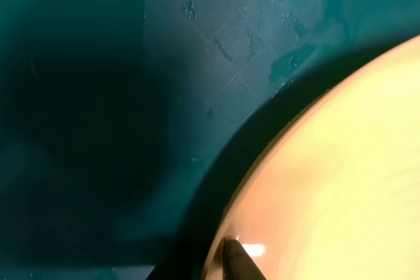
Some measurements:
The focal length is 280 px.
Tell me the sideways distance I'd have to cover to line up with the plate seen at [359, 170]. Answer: 2.2 inches right
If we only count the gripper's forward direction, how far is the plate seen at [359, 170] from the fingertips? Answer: about 0.7 inches
